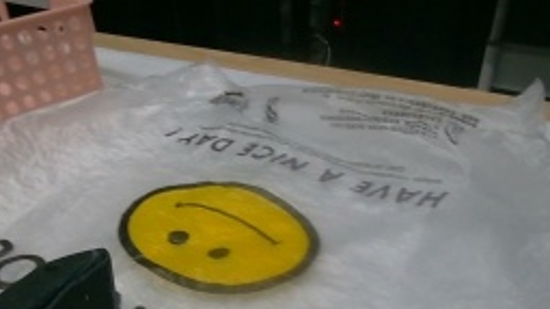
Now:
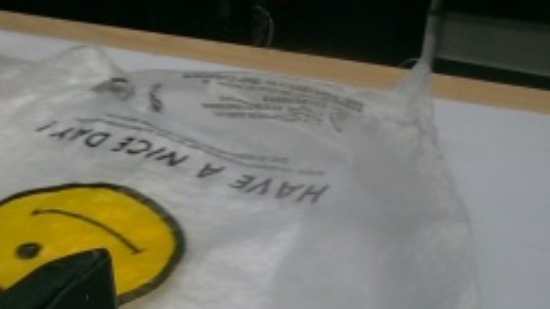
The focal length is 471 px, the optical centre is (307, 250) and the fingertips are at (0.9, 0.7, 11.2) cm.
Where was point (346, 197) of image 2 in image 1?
[467, 203]
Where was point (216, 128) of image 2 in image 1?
[332, 138]
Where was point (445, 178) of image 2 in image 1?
out of view
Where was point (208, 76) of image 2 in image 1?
[327, 91]
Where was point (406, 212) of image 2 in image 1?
[538, 215]
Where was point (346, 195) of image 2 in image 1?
[466, 201]
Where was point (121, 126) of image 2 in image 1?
[243, 133]
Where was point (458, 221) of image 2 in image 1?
out of view
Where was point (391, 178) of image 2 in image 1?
[511, 186]
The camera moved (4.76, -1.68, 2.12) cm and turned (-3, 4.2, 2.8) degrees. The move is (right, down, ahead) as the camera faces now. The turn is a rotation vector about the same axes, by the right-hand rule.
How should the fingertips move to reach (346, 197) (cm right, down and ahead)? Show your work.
In image 1: (467, 203)
Lens distortion: small
With the camera's turn undone = (467, 203) rotated by (3, -4.2, -2.8) degrees = (427, 172)
Disparity in x = 427 - 346 = 81 px
Pixels from centre = 427 - 307 = 120 px
Depth = (focal length · move right - pixels from centre · move ahead) / disparity = (471 · 4.76 - 120 · 2.12) / 81 = (2241.96 - 254.4) / 81 = 1987.56 / 81 = 24.5 cm
Right of the camera = (x - centre x) · depth / focal length = (346 - 307) · 24.5 / 471 = 2.0 cm
Down from the camera = (y - centre y) · depth / focal length = (197 - 250) · 24.5 / 471 = -2.8 cm
From the fingertips = (right, down, depth) - fingertips = (2.0, -2.8, 24.5) - (0.9, 0.7, 11.2) = (1.1, -3.5, 13.3) cm
Would the fingertips close on that exact spot? no
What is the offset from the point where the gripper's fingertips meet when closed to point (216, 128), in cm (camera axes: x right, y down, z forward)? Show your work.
In image 1: (332, 138)
Lens distortion: small
With the camera's turn undone = (332, 138) rotated by (3, -4.2, -2.8) degrees = (291, 111)
Disparity in x = 291 - 216 = 75 px
Pixels from centre = 291 - 307 = -16 px
Depth = (focal length · move right - pixels from centre · move ahead) / disparity = (471 · 4.76 - (-16) · 2.12) / 75 = (2241.96 - (-33.92)) / 75 = 2275.88 / 75 = 30.3 cm
Right of the camera = (x - centre x) · depth / focal length = (216 - 307) · 30.3 / 471 = -5.9 cm
Down from the camera = (y - centre y) · depth / focal length = (128 - 250) · 30.3 / 471 = -7.8 cm
From the fingertips = (right, down, depth) - fingertips = (-5.9, -7.8, 30.3) - (0.9, 0.7, 11.2) = (-6.8, -8.5, 19.1) cm
Would the fingertips close on that exact spot? no
